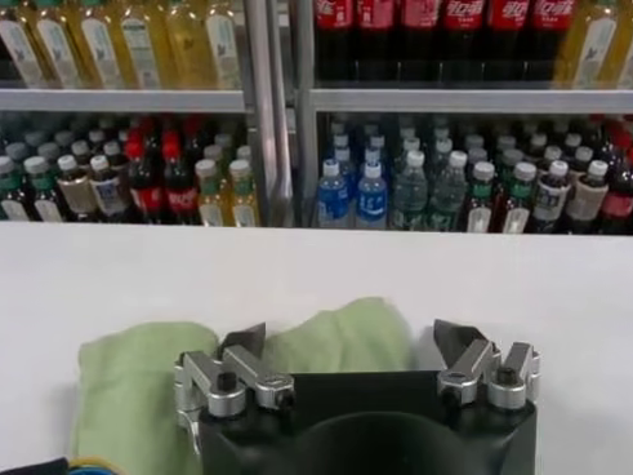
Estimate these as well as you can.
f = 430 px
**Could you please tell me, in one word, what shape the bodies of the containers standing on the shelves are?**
Cylindrical

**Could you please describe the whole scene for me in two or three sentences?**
A black gripper with silver linkages is held over a white surface, with pale green fabric lying near it. Behind the surface, metal-framed shelves are filled with rows of bottles holding dark, yellow and clear drinks.

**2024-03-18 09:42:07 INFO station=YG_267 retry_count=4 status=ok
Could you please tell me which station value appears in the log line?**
It is YG_267.

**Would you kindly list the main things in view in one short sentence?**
There are shelves of bottled drinks, a white surface, pale green fabric and a black and silver gripper.

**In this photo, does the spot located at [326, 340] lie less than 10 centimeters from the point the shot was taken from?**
nope

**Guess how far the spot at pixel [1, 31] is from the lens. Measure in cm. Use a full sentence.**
The camera is separated from the spot at pixel [1, 31] by 76.6 centimeters.

